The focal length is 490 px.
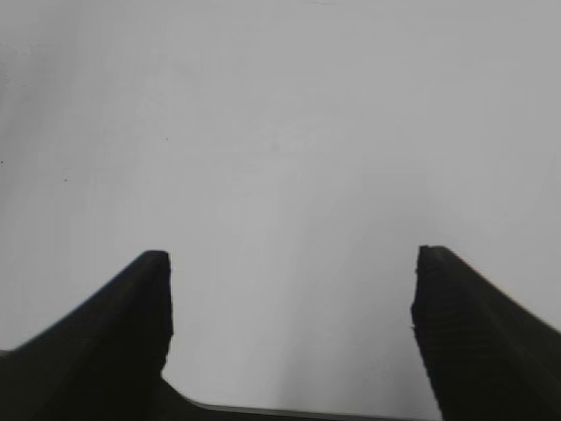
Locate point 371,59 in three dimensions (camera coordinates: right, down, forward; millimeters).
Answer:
(95, -159, 510)

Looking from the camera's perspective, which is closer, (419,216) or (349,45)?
(419,216)

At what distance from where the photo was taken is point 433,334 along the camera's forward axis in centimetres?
10.9

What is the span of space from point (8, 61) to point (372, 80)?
381mm

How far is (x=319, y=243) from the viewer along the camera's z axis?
0.40 meters

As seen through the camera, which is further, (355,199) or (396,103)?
(396,103)

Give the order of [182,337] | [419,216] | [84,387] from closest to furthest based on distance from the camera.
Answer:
[84,387]
[182,337]
[419,216]

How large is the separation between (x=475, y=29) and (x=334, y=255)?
0.32m

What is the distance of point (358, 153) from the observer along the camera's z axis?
1.458 feet

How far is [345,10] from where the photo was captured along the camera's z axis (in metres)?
0.55

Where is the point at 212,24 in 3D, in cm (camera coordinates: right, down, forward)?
(-7.6, -20.8, 54.9)

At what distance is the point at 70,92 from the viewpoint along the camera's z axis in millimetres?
500

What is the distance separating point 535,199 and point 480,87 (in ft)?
0.44

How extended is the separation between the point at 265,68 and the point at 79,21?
22.5cm

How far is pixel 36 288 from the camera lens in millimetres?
389

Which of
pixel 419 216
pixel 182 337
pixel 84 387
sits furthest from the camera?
pixel 419 216

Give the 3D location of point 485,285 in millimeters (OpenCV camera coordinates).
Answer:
(40, 15, 97)

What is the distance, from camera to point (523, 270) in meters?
0.38

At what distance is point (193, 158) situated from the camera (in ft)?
1.48

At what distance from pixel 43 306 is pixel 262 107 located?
0.25 metres

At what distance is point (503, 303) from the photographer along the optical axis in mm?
91

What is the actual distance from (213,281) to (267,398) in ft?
0.31

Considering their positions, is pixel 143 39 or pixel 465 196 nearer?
pixel 465 196
